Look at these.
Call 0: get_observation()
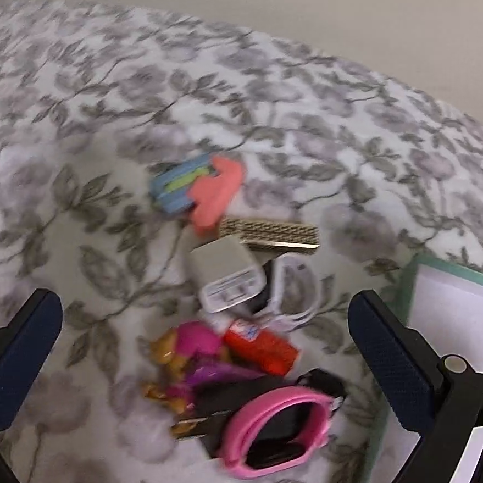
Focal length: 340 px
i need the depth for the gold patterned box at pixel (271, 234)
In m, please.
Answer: 0.26
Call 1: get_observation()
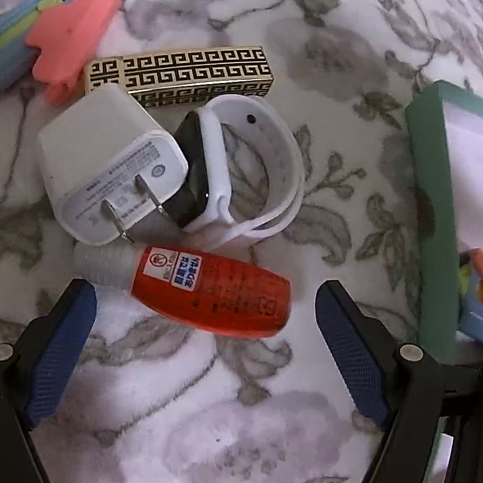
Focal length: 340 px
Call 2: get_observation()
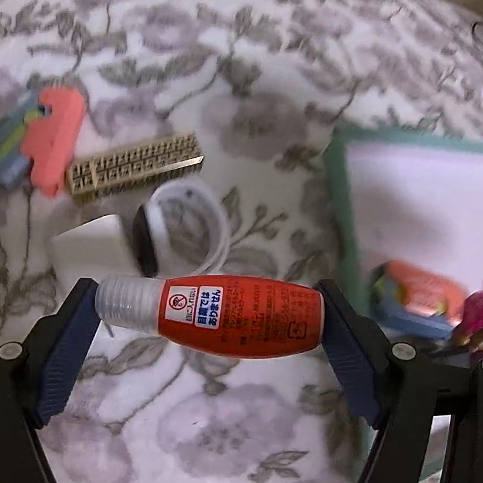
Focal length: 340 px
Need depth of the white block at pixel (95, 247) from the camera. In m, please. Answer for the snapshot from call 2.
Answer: 0.16
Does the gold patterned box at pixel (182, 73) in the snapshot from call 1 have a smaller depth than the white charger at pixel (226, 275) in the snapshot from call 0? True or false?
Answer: True.
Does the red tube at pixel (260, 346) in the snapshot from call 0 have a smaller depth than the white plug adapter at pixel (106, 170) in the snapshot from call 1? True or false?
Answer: False.
